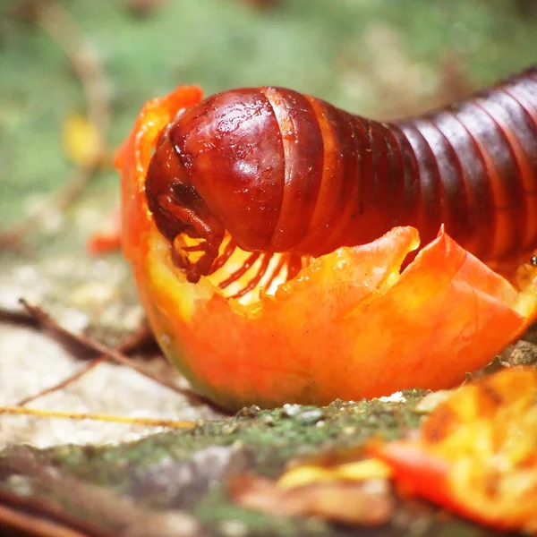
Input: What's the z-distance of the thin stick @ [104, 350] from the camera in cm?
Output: 7.8 centimeters
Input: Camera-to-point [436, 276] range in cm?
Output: 6.4 centimeters
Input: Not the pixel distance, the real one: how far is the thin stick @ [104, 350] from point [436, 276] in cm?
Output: 2.7 centimeters
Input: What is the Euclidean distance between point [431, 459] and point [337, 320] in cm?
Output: 1.6 centimeters
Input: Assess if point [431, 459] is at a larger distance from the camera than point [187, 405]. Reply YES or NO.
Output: NO
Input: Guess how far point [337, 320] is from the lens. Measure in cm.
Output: 6.5 centimeters
